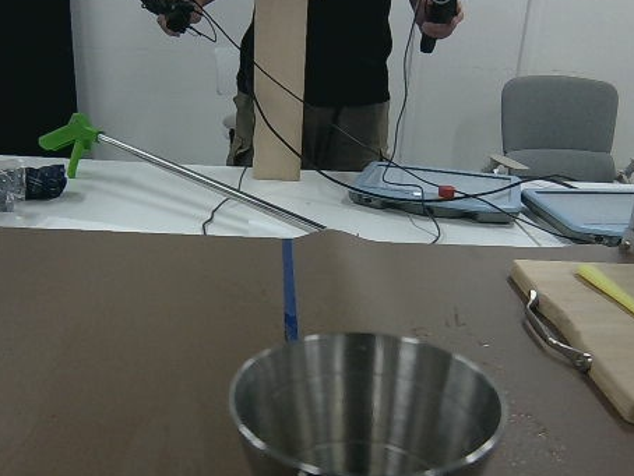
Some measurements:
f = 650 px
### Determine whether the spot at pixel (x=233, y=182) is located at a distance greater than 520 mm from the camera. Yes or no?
Yes

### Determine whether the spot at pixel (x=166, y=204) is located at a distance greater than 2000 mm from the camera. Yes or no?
No

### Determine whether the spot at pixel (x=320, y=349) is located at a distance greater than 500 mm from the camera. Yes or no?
No

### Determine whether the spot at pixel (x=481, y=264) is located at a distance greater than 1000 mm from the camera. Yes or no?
No

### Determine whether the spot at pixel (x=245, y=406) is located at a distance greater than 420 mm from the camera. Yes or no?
No

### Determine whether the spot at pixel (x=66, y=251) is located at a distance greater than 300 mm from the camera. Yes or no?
Yes

